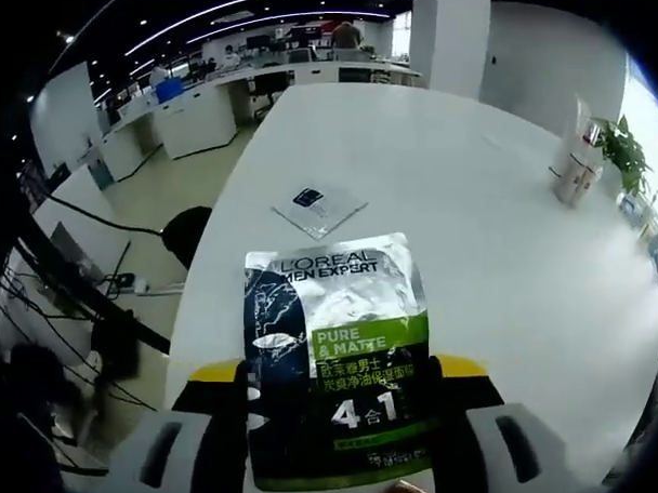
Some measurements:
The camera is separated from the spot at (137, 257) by 114.3 cm.
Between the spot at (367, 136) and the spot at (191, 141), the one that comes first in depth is the spot at (367, 136).
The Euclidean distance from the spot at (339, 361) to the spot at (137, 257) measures 165.8 cm.
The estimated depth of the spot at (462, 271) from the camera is 15.6 cm.
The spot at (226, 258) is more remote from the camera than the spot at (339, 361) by 6.1 cm.
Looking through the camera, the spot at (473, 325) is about 12.7 cm away.
